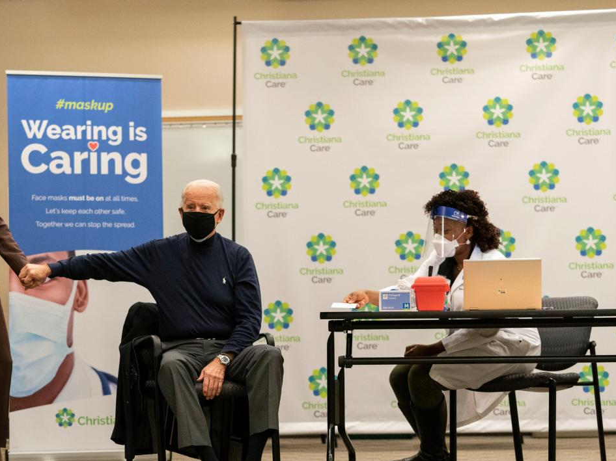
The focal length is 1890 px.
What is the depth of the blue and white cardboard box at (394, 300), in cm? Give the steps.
Opposite edges: (379, 300), (414, 300)
True size ≈ 13.0 cm
Size in the image = 414 - 379 = 35 px
Depth = focal length * true size / size in the image = 1890 * 13.0 / 35 = 702.0 cm
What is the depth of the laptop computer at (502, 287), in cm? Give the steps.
Opposite edges: (463, 284), (541, 283)
True size ≈ 28.5 cm
Size in the image = sqrt((541 - 463)^2 + (284 - 283)^2) = 78 px
Depth = focal length * true size / size in the image = 1890 * 28.5 / 78 = 690.6 cm
